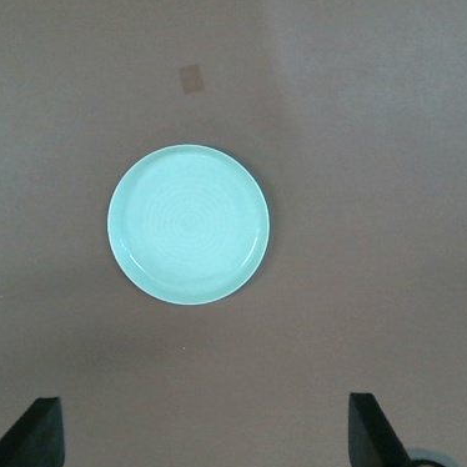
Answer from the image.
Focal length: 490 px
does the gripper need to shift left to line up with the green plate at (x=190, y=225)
yes
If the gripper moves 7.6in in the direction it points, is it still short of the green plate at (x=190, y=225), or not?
yes
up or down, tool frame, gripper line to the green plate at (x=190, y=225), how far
up by 1in
